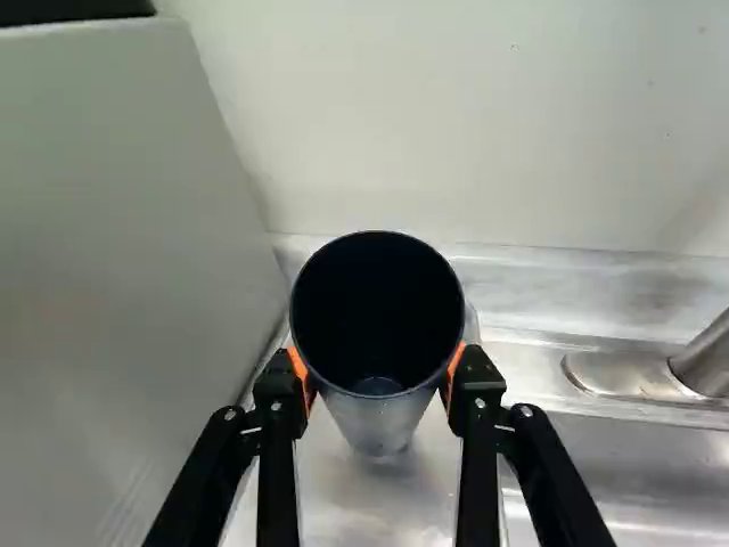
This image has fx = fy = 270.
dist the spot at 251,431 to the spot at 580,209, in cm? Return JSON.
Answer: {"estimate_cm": 36.2}
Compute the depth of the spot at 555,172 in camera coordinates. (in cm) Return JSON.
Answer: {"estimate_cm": 27.7}
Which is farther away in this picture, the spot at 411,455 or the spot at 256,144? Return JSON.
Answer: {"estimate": "spot at 256,144"}
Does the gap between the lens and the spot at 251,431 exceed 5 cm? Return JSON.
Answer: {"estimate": true}
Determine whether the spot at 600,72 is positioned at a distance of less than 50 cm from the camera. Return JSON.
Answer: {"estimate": true}
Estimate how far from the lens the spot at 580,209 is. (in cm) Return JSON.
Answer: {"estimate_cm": 29.7}
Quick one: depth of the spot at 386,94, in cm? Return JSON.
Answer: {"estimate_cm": 26.0}
